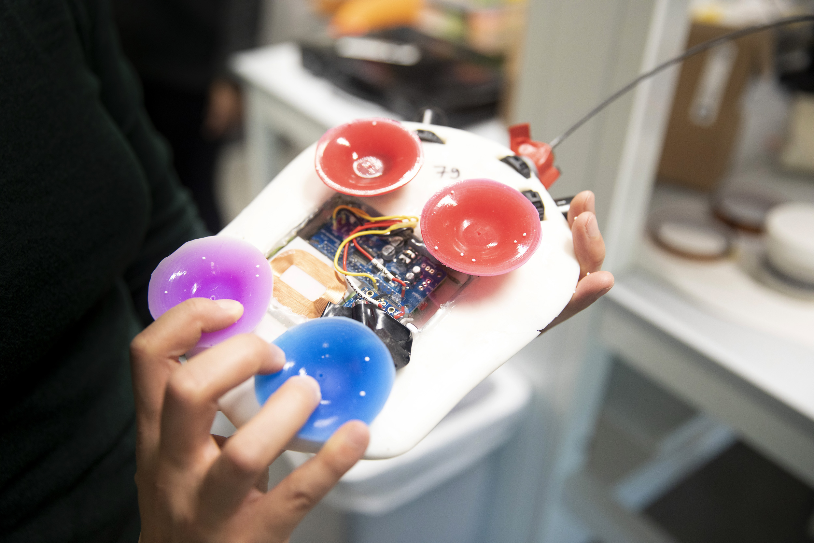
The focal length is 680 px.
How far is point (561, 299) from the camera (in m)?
0.41
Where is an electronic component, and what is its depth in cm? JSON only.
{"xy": [380, 261], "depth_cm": 43.9}
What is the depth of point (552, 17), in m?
0.60
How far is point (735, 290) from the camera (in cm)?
66.9
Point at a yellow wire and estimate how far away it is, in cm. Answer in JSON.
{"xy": [369, 217], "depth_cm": 44.8}
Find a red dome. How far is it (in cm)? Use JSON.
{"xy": [480, 227], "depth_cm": 42.8}
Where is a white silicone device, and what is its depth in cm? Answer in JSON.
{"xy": [456, 320], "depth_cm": 41.6}
